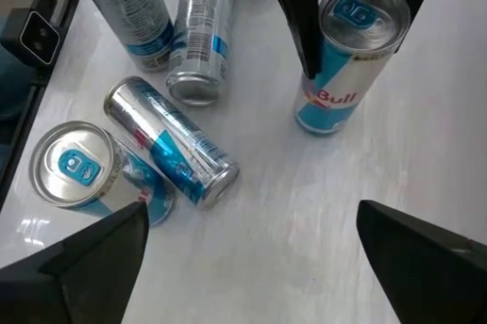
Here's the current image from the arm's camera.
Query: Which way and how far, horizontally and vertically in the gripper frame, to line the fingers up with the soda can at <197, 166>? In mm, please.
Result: Left by 33mm, then down by 32mm
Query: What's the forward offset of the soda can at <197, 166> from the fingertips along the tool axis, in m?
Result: Approx. 0.142m
